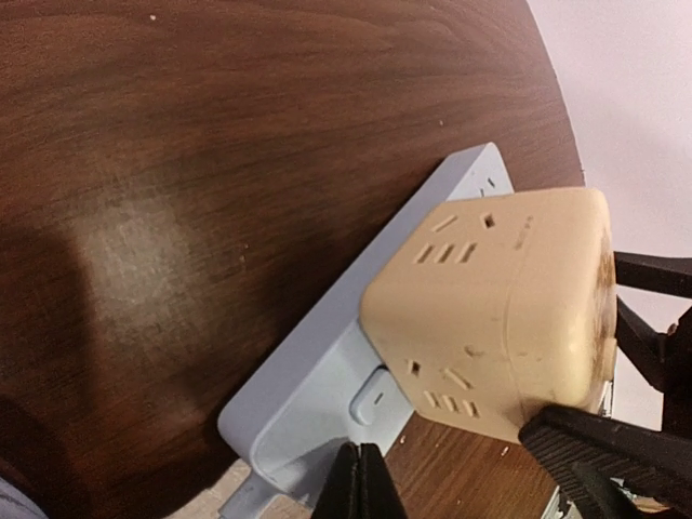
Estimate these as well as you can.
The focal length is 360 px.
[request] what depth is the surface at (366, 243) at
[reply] 14 cm
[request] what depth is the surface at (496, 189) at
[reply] 16 cm
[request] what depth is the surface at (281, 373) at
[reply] 10 cm
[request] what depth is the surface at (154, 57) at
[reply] 9 cm
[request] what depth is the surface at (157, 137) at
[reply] 9 cm
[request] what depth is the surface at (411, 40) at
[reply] 17 cm
